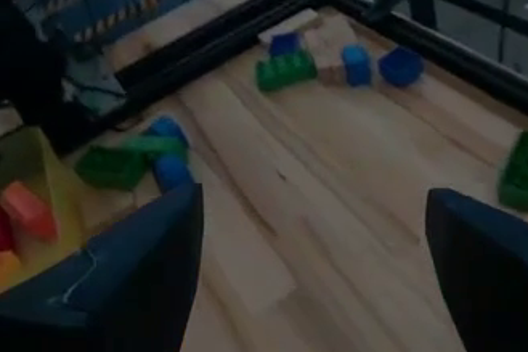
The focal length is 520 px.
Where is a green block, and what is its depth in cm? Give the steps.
Pixel: (111, 167)
Opposite edges: (109, 186), (113, 148)
Size in pixels = √((113 - 109)² + (186 - 148)²) = 38 px
Physical size ≈ 3.8 cm
Distance = focal length · physical size / size in pixels = 520 · 3.8 / 38 = 52.0 cm
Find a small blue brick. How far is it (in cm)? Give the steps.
Pixel: (353, 53)
Opposite edges: (356, 45), (356, 85)
Size in pixels = 85 - 45 = 40 px
Physical size ≈ 4.2 cm
Distance = focal length · physical size / size in pixels = 520 · 4.2 / 40 = 54.6 cm
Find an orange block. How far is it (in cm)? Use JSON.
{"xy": [29, 211], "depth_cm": 48.2}
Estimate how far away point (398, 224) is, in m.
0.415
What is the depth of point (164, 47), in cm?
67.1
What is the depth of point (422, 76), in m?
0.534
